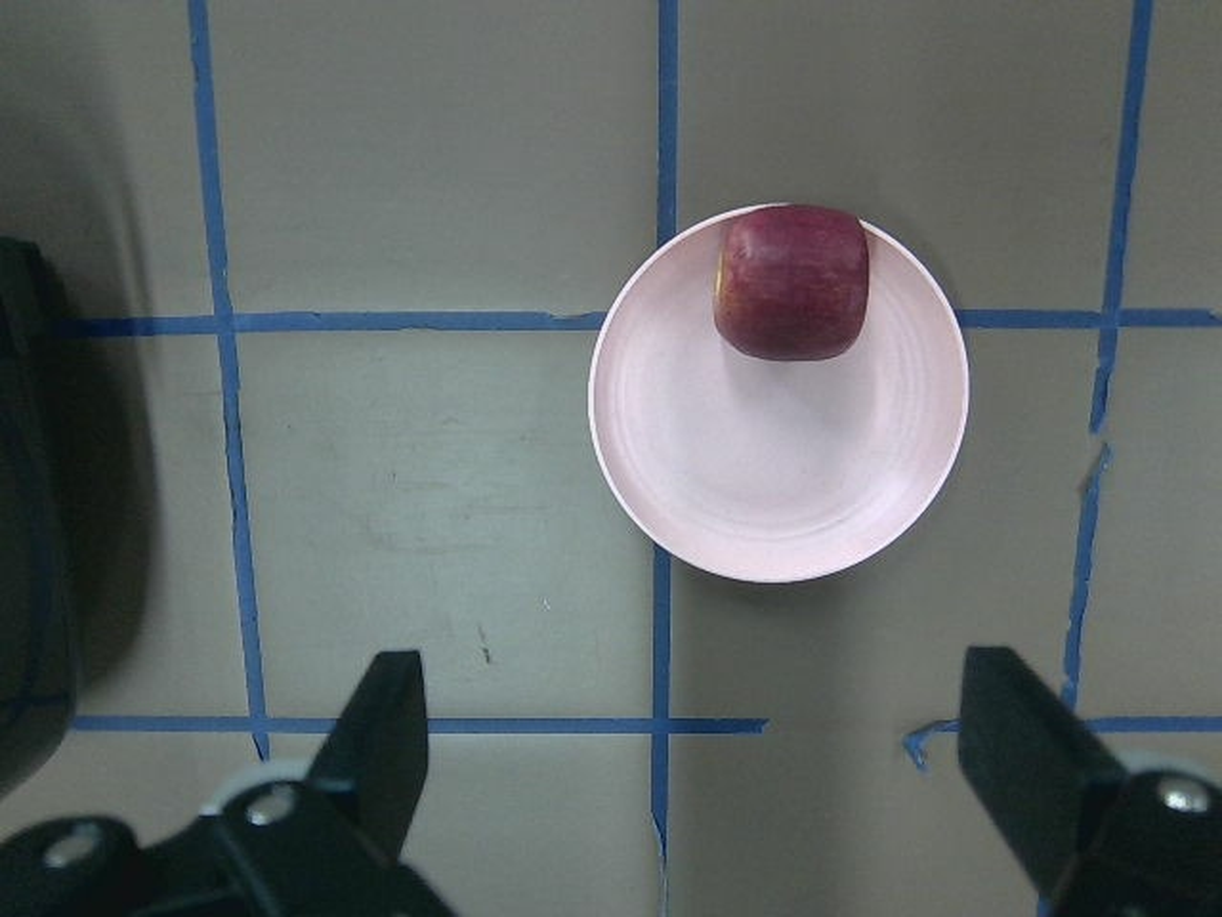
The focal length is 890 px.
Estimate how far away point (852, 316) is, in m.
0.403
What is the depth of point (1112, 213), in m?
0.468
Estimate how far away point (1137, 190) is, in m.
0.465
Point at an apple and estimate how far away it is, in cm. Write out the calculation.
Pixel: (791, 295)
Opposite edges: (791, 205), (791, 360)
Size in pixels = 360 - 205 = 155 px
Real size: about 7.0 cm
Distance = focal length * real size / size in pixels = 890 * 7.0 / 155 = 40.2 cm
